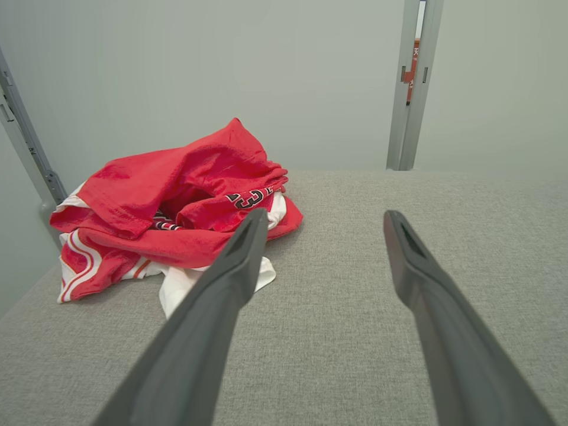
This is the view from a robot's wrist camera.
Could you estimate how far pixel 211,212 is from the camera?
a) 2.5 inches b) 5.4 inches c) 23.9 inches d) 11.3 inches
d
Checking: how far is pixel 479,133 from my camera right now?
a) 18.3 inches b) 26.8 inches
b
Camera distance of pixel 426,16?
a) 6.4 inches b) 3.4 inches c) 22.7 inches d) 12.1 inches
c
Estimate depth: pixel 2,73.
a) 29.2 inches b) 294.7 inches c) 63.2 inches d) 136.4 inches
a
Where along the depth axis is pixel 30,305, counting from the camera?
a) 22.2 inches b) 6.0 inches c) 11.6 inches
c
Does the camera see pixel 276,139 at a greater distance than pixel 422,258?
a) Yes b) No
a
